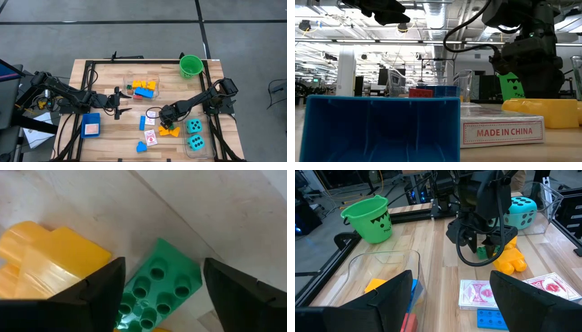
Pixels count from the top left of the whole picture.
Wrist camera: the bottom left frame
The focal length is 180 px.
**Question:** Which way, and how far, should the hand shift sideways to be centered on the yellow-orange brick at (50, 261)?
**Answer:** 58 millimetres to the left

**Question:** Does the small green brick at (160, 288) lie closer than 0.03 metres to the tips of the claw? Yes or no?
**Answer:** yes

